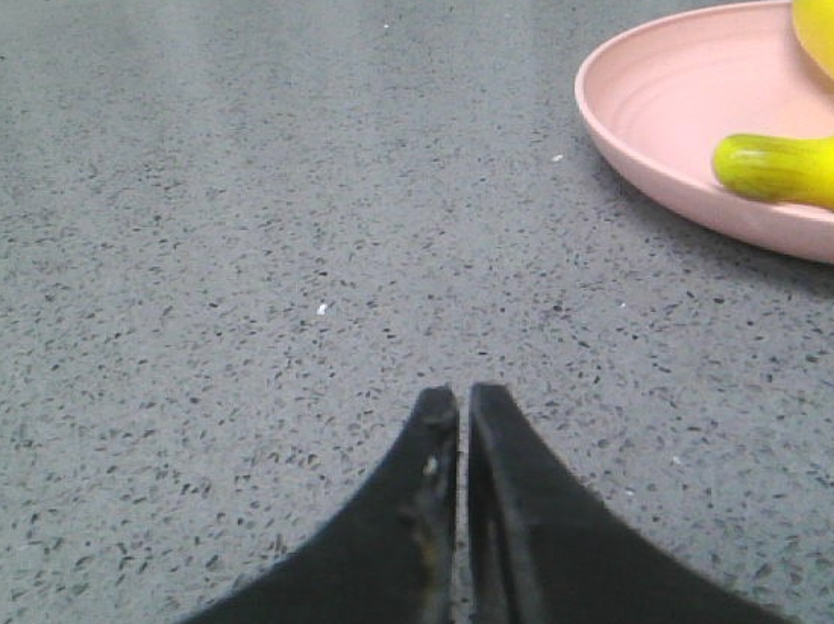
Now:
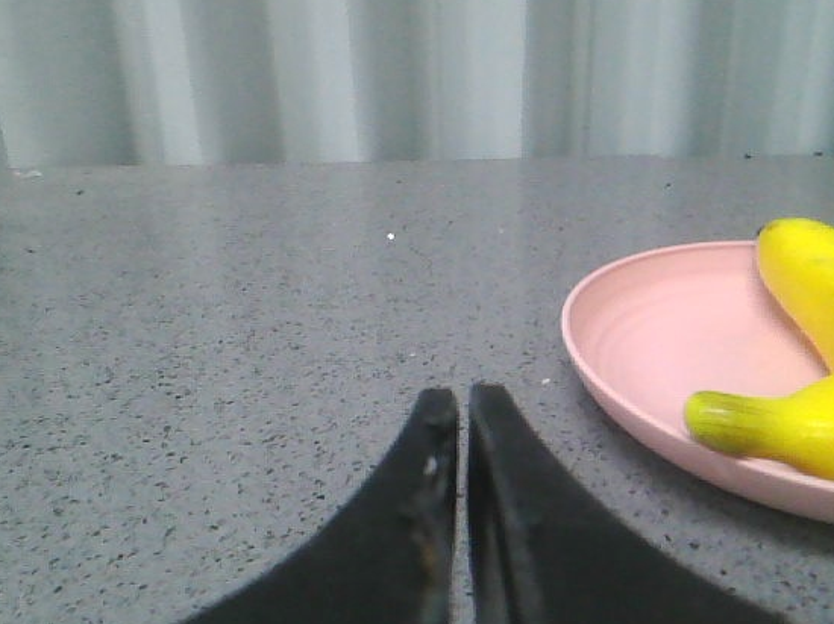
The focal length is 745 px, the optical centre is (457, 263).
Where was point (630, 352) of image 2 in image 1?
[650, 122]
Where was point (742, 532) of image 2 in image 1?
[770, 286]
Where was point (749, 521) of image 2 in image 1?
[778, 276]
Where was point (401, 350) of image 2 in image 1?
[402, 136]
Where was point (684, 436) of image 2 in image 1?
[711, 187]
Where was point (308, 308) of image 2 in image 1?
[301, 99]
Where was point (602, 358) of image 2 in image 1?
[620, 128]
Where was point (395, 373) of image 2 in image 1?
[396, 156]
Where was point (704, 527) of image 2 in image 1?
[729, 283]
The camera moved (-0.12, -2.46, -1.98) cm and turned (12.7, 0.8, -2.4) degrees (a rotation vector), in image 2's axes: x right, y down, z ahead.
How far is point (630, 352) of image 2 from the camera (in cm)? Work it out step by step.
In image 1: (650, 122)
Lens distortion: small
With the camera's turn undone = (650, 122) rotated by (-12.7, -0.8, 2.4) degrees = (638, 297)
Shift in y = 297 − 352 = -55 px
Pixels from centre = 297 − 263 = 34 px
Depth = (focal length × move down − pixels from centre × move ahead) / shift = (745 × (-2.46) − 34 × (-1.98)) / (-55) = (-1832.7 − (-67.32)) / (-55) = -1765.38 / (-55) = 32.1 cm
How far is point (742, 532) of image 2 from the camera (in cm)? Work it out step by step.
In image 1: (770, 286)
Lens distortion: small
With the camera's turn undone = (770, 286) rotated by (-12.7, -0.8, 2.4) degrees = (763, 468)
Shift in y = 468 − 532 = -64 px
Pixels from centre = 468 − 263 = 205 px
Depth = (focal length × move down − pixels from centre × move ahead) / shift = (745 × (-2.46) − 205 × (-1.98)) / (-64) = (-1832.7 − (-405.9)) / (-64) = -1426.8 / (-64) = 22.3 cm
